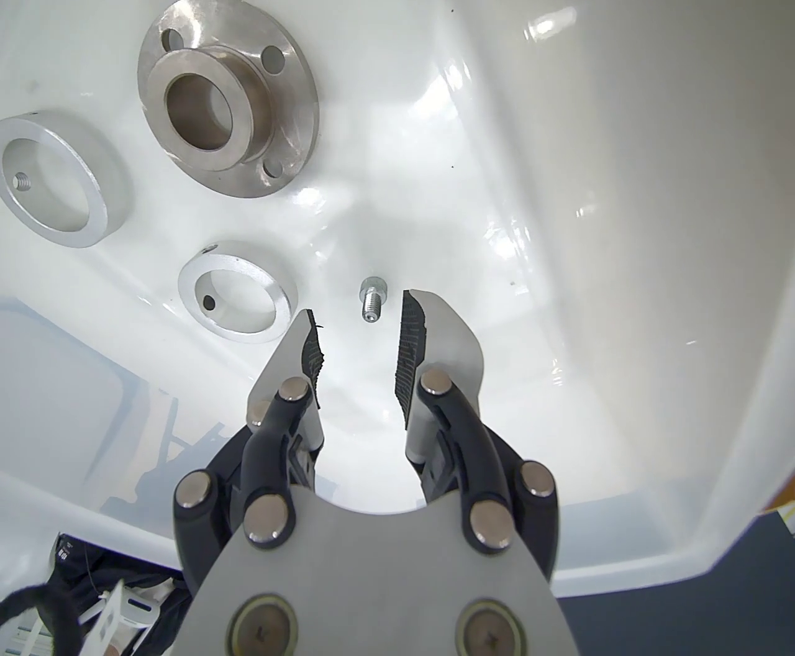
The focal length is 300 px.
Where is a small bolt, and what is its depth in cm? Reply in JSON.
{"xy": [369, 297], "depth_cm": 13.5}
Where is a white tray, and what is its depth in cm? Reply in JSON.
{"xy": [620, 248], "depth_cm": 11.9}
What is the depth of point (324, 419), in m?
0.23
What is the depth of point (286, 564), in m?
0.05
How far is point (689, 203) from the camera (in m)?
0.10
